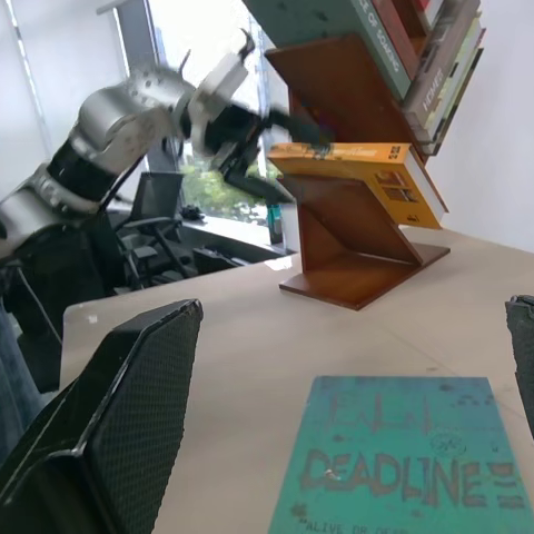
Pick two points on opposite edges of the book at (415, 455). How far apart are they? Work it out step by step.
Actual size ≈ 16.2 cm
Edges: (292, 455), (513, 455)
Apparent size = 513 - 292 = 221 px
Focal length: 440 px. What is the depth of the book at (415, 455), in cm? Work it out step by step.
Depth = focal length × actual size / apparent size = 440 × 16.2 / 221 = 32.3 cm
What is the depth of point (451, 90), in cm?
64.3
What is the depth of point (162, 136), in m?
0.426
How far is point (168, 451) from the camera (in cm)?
7.9
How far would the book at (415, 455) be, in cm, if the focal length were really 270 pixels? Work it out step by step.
Depth = focal length × actual size / apparent size = 270 × 16.2 / 221 = 19.8 cm
